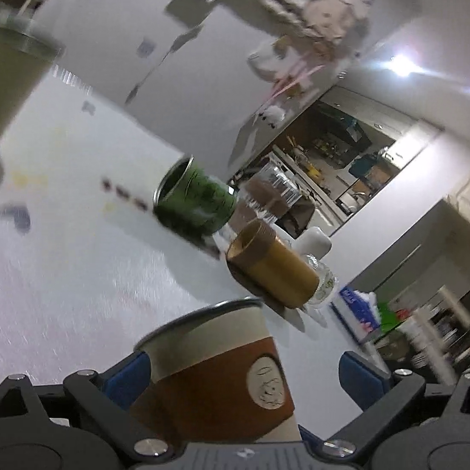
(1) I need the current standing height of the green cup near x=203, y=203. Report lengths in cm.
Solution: 6.5
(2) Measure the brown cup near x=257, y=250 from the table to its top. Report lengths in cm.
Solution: 6.2
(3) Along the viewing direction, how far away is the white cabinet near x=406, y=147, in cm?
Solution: 197.9
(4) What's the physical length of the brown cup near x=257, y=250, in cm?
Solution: 12.9
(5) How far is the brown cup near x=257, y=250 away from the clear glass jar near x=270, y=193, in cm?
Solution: 10.0
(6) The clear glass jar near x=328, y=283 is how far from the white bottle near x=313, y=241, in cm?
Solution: 10.2
